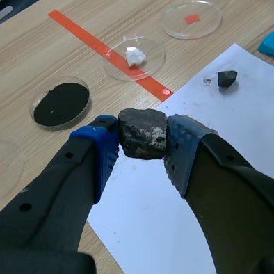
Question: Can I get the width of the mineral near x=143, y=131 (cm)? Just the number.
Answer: 2.4

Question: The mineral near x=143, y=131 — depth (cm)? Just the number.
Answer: 13.7

